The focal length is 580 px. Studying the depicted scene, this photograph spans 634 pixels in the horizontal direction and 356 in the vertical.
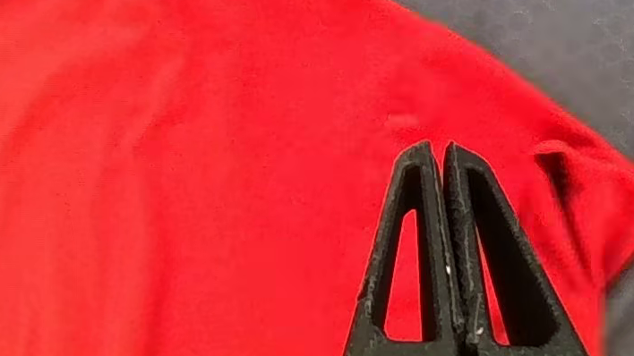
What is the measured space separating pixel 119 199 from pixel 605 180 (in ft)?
0.645

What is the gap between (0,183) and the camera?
0.948 ft

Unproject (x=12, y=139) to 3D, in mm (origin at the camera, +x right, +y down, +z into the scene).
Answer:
(-139, -18, 286)

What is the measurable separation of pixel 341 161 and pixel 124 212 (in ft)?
0.331

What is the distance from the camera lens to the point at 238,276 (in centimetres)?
23.8

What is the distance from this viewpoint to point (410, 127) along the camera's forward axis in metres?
0.211

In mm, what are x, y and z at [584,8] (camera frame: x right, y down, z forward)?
(93, -59, 190)

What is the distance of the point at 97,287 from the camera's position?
26.5 centimetres

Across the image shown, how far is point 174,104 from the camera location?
251mm

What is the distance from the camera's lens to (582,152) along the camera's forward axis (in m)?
0.184

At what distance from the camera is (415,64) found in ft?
0.690

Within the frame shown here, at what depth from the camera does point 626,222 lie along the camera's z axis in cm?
17.8

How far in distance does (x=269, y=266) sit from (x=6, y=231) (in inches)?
5.34

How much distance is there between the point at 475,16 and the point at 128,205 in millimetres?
164

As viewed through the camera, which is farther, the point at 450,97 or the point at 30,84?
the point at 30,84

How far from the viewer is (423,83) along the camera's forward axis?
20.9 cm

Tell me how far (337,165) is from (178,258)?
0.079m

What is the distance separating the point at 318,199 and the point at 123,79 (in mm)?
104

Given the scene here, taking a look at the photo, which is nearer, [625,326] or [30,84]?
[625,326]

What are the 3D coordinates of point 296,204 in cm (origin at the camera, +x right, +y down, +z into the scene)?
(-0.7, 1.0, 23.0)
